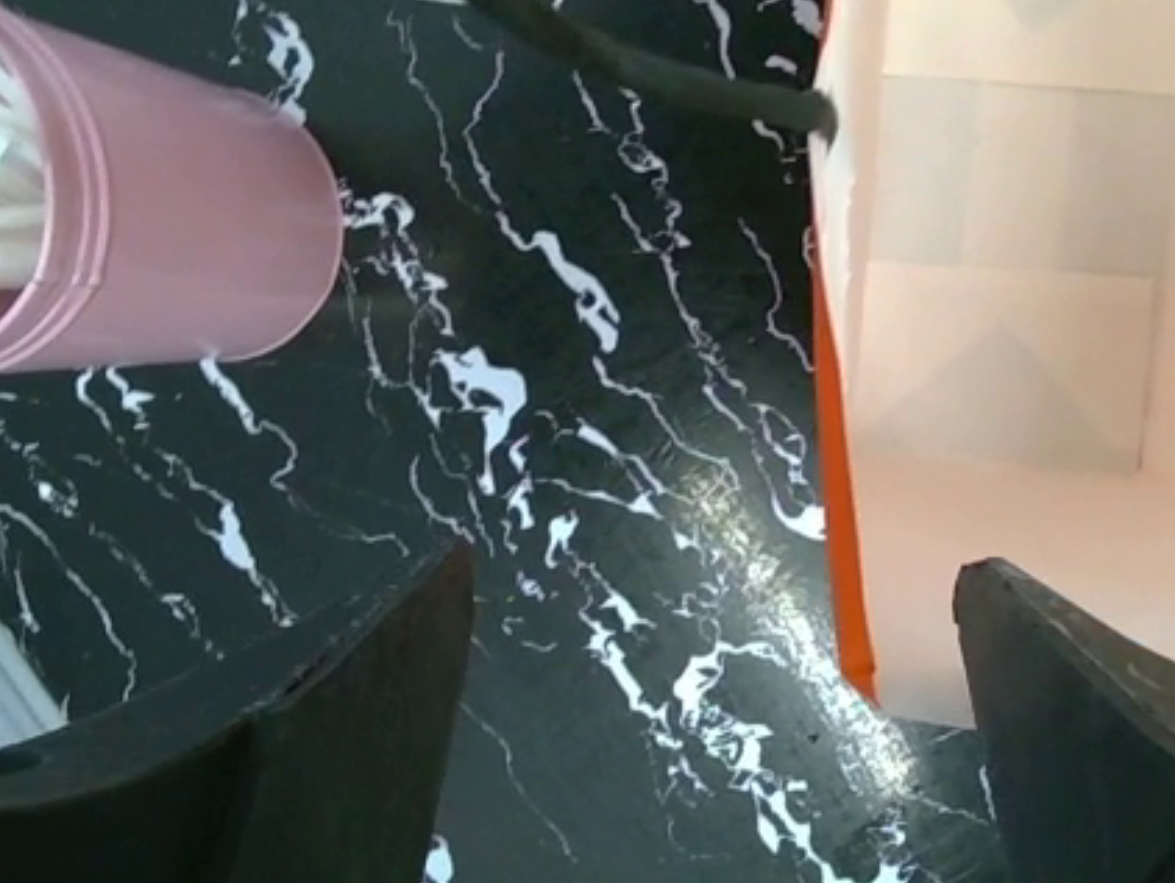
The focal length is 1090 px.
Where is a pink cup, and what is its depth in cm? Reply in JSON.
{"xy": [193, 229], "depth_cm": 32.9}
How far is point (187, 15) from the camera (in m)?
0.419
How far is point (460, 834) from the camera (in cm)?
44.3
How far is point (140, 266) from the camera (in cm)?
30.9
